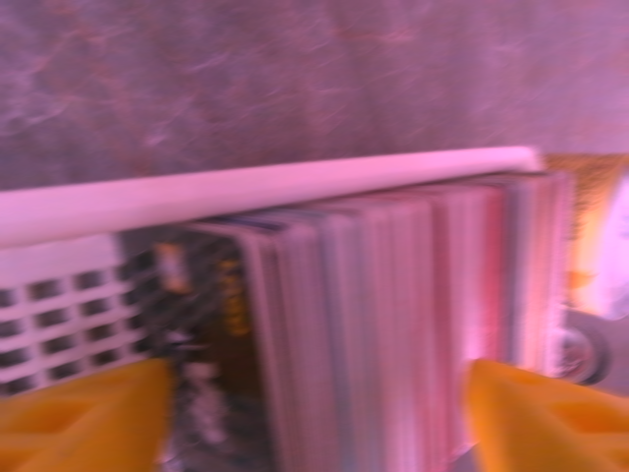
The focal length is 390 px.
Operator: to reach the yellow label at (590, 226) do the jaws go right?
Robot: Yep
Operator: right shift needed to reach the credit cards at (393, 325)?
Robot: Yep
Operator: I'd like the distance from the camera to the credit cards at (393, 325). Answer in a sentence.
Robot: Measured from the camera, the credit cards at (393, 325) are 9.0cm away.
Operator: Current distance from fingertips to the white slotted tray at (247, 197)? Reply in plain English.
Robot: Straight-line range from the fingertips to the white slotted tray at (247, 197): 4.7cm.
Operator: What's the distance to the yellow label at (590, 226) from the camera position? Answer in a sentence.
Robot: The range from the camera to the yellow label at (590, 226) is 15.3cm.
